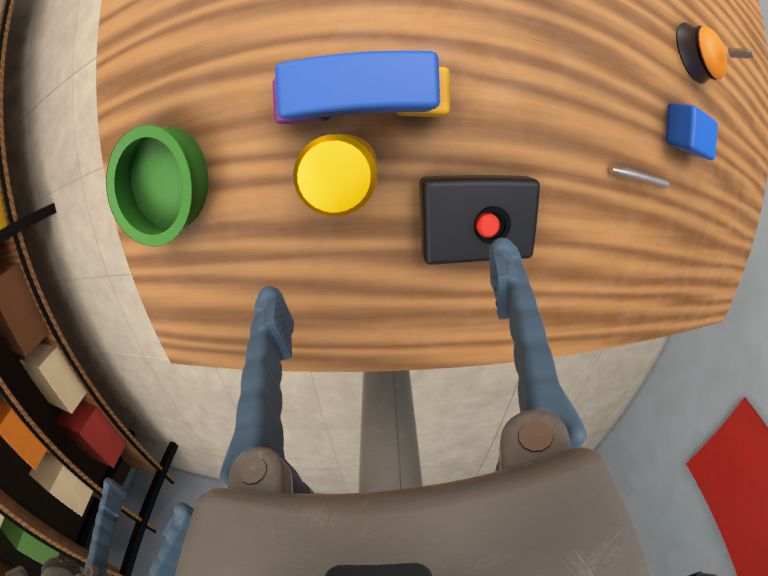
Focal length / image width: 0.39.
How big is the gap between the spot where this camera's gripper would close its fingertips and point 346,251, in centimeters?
19.8

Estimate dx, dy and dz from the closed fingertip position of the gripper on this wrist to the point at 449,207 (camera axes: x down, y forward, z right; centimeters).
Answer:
(-8.3, 12.7, 6.9)

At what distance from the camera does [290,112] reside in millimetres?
198

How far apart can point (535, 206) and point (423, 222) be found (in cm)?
13.3

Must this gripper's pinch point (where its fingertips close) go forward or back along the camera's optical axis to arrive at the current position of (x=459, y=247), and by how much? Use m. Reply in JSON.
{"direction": "forward", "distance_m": 0.150}

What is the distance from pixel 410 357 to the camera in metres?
0.45

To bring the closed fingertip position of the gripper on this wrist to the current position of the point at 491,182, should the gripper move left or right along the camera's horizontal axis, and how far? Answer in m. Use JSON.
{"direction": "right", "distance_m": 0.114}

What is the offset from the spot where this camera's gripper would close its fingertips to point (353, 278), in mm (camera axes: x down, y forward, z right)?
(-10, 206, -40)

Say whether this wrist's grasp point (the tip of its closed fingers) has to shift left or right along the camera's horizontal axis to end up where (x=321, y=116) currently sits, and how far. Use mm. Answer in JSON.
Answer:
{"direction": "left", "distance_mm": 56}

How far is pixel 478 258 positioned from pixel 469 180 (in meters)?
0.09

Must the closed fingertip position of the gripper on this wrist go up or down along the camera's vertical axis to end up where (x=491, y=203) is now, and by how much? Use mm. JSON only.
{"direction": "up", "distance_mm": 90}

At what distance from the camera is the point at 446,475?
221.1cm

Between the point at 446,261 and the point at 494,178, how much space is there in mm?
109

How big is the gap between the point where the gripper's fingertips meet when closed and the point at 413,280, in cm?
21.3

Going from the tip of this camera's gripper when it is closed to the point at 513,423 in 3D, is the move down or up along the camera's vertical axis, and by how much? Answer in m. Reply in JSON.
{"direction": "down", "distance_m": 0.037}

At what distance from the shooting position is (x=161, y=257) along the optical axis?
357mm

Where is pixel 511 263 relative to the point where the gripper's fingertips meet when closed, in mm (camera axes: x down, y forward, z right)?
(-10, -33, 65)

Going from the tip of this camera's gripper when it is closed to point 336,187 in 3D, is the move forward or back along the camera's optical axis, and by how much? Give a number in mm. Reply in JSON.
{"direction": "forward", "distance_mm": 53}

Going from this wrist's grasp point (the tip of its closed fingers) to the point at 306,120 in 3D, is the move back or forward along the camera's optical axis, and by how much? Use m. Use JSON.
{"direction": "forward", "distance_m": 0.072}

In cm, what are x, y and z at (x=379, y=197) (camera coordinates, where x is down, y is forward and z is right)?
(-10.4, 33.2, -0.5)
